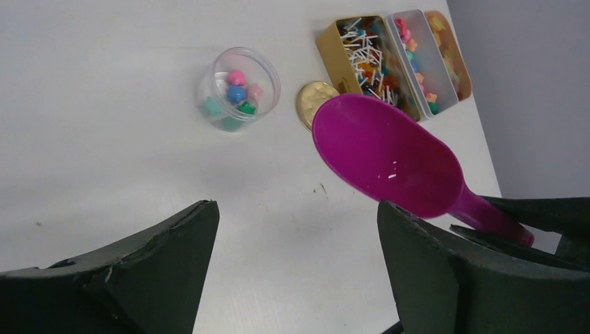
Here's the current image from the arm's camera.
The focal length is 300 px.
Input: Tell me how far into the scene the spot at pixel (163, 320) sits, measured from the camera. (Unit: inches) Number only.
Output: 3.6
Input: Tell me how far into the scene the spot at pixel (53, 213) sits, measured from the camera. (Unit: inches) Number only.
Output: 10.9
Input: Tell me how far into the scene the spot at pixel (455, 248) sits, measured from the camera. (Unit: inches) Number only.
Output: 3.3
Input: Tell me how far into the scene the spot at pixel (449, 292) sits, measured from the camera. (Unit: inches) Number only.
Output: 3.0
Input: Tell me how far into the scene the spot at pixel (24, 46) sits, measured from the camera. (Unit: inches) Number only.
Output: 11.2
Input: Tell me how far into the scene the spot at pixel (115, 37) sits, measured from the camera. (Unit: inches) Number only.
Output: 12.9
